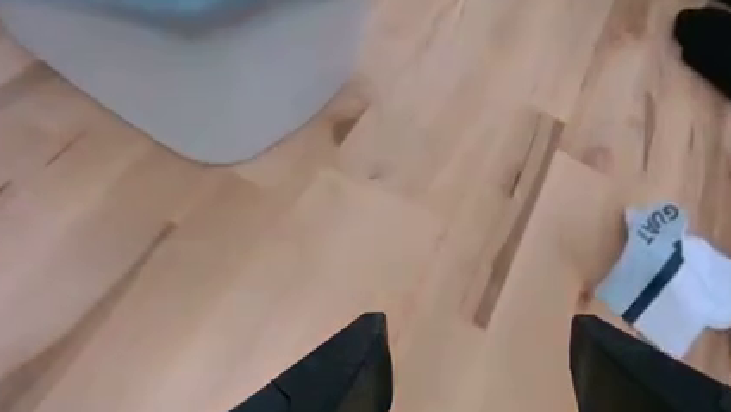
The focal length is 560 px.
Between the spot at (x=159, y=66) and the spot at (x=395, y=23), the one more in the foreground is the spot at (x=159, y=66).
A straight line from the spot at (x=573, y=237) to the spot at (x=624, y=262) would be 3.9 cm long.
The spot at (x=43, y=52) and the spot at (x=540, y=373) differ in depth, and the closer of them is the spot at (x=540, y=373).
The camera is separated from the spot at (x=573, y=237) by 35.7 cm.
